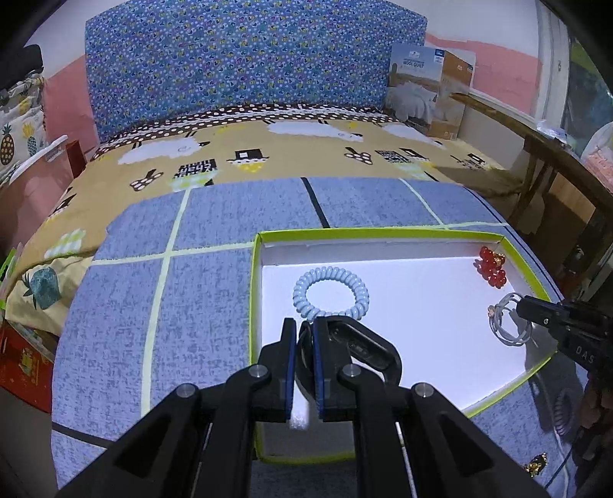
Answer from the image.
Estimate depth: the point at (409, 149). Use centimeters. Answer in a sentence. The camera sees the point at (409, 149) at a depth of 71.6 cm.
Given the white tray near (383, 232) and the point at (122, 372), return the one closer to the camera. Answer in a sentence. Between the white tray near (383, 232) and the point at (122, 372), the one more in the foreground is the point at (122, 372).
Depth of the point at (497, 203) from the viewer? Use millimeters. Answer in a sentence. The point at (497, 203) has a depth from the camera of 537 mm.
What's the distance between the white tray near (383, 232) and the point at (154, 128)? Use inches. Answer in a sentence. A straight line from the white tray near (383, 232) to the point at (154, 128) would be 45.7 in long.
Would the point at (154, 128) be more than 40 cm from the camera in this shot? Yes.
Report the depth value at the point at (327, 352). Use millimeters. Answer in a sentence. Relative to the camera, the point at (327, 352) sits at a depth of 89 mm.
